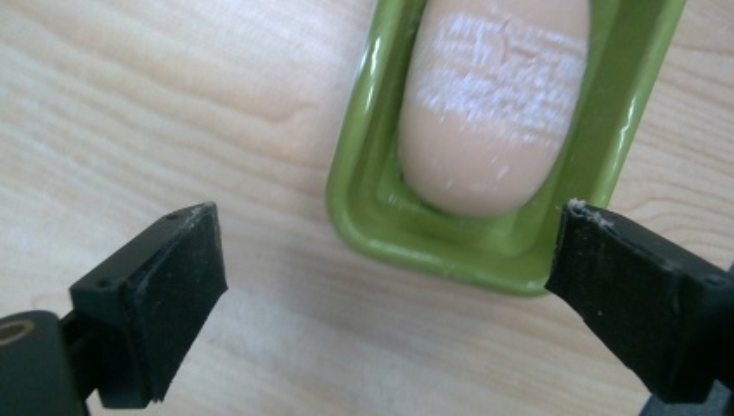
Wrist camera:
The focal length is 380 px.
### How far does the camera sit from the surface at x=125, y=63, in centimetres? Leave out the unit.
14.9

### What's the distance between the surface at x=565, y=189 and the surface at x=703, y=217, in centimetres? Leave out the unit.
7.4

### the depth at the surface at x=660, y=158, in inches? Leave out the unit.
6.3

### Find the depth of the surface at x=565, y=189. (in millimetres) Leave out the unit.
146

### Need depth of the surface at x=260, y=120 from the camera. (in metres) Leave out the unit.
0.151

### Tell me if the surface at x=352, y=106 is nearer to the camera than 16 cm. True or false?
True

